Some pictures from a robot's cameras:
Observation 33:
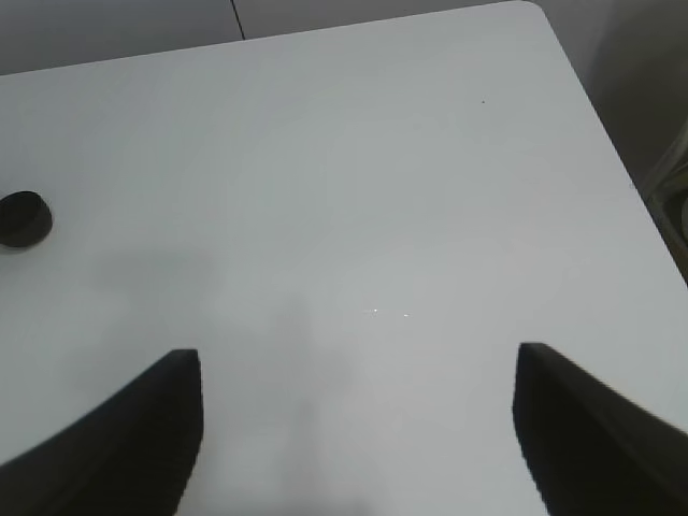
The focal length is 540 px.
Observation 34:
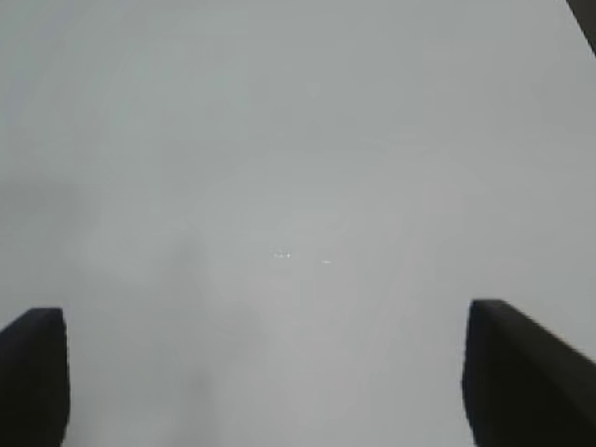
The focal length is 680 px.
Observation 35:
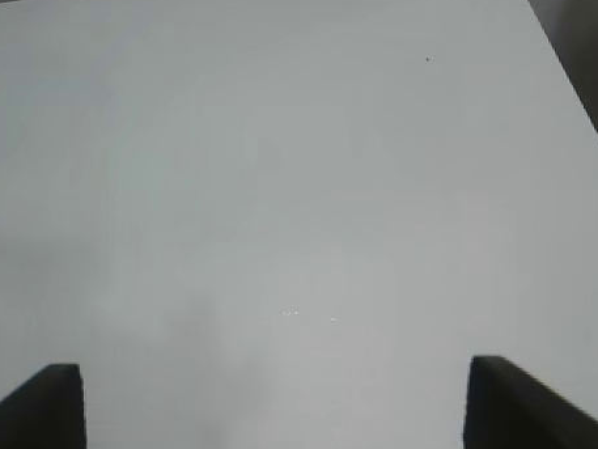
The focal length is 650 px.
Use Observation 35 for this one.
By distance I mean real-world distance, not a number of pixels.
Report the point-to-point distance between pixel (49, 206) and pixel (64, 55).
0.155 m.
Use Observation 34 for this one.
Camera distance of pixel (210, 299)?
0.379 m.
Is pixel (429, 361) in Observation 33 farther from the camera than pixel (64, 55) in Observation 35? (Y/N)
N.
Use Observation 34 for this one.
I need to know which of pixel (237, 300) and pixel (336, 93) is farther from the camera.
Pixel (336, 93).
